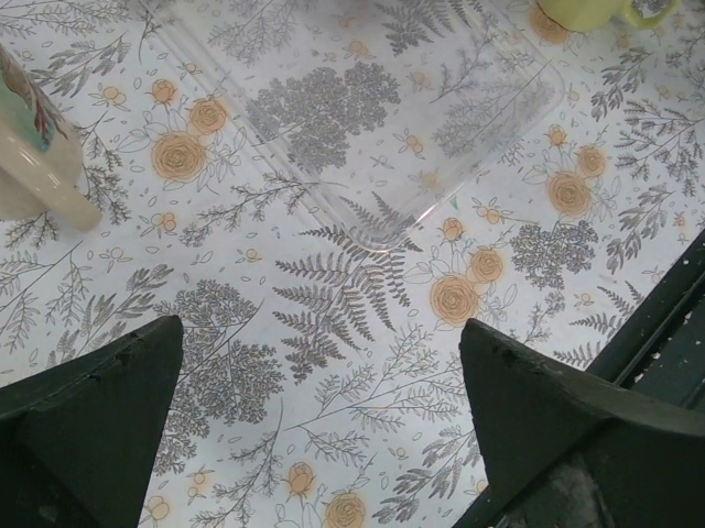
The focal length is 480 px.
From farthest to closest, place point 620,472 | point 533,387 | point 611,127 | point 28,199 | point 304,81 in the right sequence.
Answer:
point 611,127
point 304,81
point 28,199
point 533,387
point 620,472

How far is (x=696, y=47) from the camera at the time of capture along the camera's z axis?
49.4 cm

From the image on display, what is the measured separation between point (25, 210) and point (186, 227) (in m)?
0.106

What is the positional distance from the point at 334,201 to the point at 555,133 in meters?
0.215

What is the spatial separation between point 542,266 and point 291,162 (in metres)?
0.222

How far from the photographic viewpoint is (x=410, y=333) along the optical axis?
0.360 meters

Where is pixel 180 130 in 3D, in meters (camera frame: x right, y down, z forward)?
(-0.132, -0.102, 0.355)

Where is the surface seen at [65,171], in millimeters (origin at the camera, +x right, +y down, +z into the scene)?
(-194, -63, 308)

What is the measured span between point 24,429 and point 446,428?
321 millimetres

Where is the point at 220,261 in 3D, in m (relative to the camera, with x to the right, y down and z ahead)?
(-0.096, -0.002, 0.340)

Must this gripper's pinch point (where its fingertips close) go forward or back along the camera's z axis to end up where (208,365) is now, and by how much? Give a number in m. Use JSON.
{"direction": "forward", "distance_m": 0.173}

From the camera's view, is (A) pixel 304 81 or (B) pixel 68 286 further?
(A) pixel 304 81

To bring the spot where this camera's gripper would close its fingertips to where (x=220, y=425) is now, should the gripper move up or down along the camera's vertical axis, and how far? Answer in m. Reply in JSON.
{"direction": "down", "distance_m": 0.089}

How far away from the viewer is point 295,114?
0.379 m

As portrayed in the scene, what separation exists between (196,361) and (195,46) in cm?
24.8

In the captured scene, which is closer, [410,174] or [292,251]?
[292,251]

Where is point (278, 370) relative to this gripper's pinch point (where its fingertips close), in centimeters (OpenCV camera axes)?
(-4.2, 5.5, 18.4)

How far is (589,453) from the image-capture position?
7.8cm

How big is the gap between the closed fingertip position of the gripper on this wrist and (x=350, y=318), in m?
0.205

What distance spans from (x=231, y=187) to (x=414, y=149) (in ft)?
0.502

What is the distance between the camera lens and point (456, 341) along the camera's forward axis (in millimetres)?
367

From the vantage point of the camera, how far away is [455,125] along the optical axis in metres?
0.410

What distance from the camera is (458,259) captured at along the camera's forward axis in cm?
38.3

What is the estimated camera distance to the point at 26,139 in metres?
0.259

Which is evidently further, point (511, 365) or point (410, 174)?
point (410, 174)

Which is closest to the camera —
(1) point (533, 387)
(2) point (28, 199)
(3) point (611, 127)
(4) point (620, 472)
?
(4) point (620, 472)

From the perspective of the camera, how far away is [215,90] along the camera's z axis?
368mm
